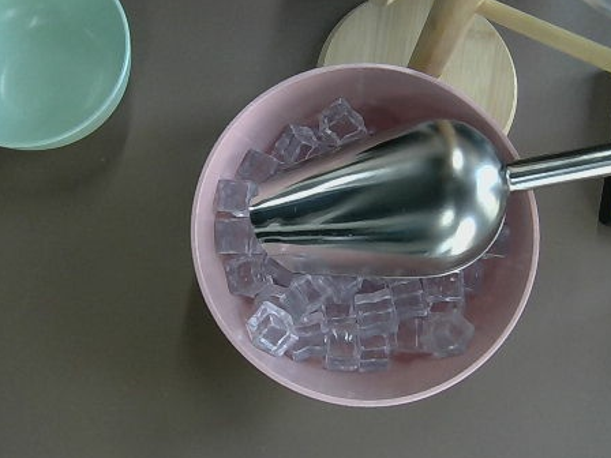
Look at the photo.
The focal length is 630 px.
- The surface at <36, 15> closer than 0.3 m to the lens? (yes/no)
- no
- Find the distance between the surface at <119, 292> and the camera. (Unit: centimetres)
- About 44.3 cm.
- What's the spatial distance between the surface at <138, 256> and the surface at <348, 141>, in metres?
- ~0.169 m
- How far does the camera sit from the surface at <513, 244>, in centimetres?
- 37.8 cm.
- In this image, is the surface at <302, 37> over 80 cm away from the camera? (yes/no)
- no
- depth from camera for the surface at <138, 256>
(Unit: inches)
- 17.6 in or so.
